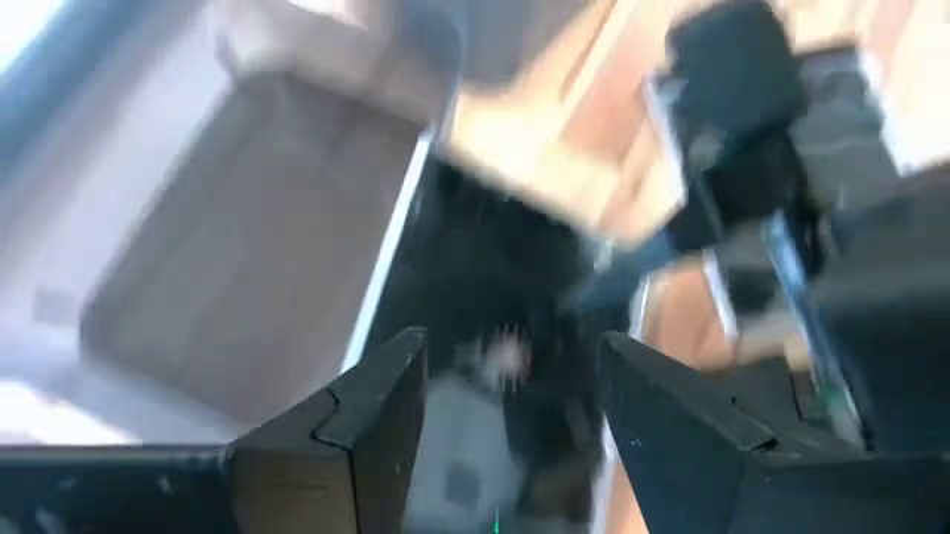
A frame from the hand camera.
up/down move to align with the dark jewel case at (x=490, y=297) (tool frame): down by 4 cm
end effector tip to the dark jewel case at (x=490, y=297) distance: 12 cm
